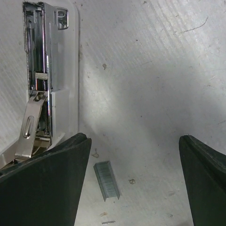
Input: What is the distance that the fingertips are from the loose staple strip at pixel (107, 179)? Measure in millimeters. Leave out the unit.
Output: 50
